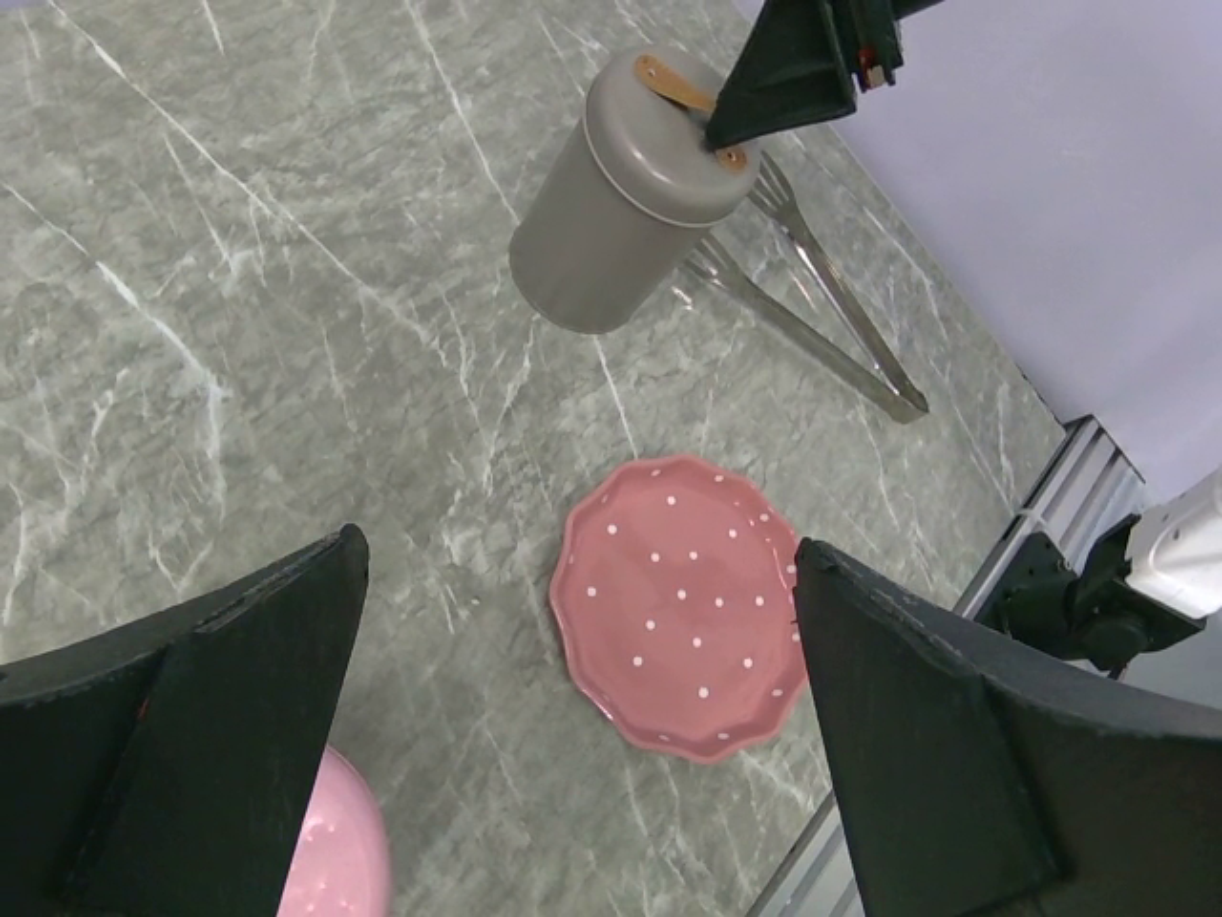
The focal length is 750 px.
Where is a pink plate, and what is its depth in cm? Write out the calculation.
Location: (673, 583)
Endpoints: (665, 458), (686, 757)
Size in the image = √((686 − 665)² + (757 − 458)²) = 300 px
Real size ≈ 19.1 cm
Distance from the camera = focal length × real size / size in the image = 750 × 19.1 / 300 = 47.8 cm
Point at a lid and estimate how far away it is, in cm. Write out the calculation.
Location: (646, 142)
Endpoints: (624, 54), (712, 222)
Size in the image = √((712 − 624)² + (222 − 54)²) = 190 px
Real size ≈ 10.3 cm
Distance from the camera = focal length × real size / size in the image = 750 × 10.3 / 190 = 40.7 cm
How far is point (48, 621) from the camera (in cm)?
35.5
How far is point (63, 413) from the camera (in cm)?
38.5
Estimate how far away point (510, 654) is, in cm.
44.4
